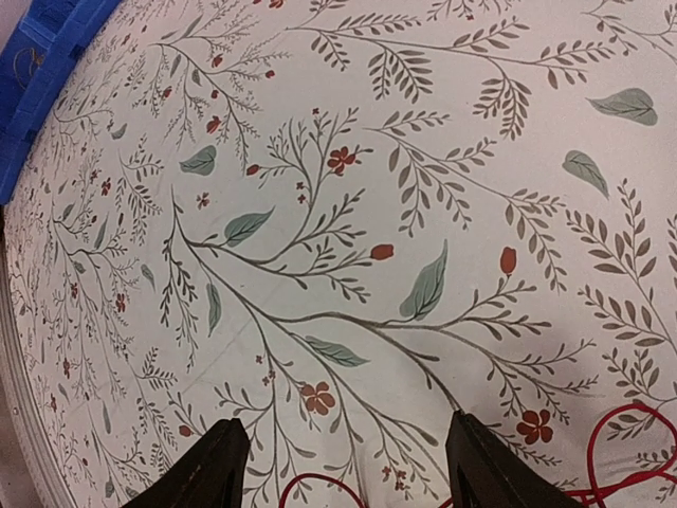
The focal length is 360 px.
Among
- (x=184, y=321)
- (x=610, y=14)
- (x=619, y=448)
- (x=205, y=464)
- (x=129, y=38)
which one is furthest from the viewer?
(x=129, y=38)

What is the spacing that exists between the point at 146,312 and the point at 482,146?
210 millimetres

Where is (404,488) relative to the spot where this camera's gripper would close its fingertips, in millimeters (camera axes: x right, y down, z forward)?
(25, 45, 31)

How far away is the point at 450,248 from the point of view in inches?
5.28

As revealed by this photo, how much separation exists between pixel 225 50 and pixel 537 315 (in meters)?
0.243

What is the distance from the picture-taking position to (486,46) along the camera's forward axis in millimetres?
139

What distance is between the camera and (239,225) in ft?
0.592

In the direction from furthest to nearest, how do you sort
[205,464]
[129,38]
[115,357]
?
[129,38] > [115,357] > [205,464]

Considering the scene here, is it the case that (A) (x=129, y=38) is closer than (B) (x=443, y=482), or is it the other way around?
(B) (x=443, y=482)

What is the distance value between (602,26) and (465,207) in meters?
0.116

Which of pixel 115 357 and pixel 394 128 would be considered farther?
pixel 115 357

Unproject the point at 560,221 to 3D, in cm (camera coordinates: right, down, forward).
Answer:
(8.2, -1.1, 11.7)

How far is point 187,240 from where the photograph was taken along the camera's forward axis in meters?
0.196

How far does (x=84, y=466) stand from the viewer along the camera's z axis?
22.7 cm

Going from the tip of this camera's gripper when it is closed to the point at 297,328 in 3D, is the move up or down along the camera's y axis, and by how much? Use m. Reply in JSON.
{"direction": "up", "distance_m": 0.018}

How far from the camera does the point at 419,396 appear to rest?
0.130 metres

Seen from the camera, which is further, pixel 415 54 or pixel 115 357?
pixel 115 357

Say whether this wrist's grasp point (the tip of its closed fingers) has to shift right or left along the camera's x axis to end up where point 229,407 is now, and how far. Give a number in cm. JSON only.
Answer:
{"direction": "left", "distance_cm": 5.8}

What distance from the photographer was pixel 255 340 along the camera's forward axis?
16.5 cm

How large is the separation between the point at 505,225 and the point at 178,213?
17.9 centimetres

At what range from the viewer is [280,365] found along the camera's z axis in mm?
157

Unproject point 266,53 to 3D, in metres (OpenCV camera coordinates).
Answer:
(-0.046, -0.122, 0.196)

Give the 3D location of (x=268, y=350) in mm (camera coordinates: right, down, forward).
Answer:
(-33, 46, 161)

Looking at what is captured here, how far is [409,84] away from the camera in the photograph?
152 mm

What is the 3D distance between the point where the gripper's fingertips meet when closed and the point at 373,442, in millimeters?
49

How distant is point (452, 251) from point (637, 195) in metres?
0.079

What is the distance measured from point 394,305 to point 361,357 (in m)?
0.025
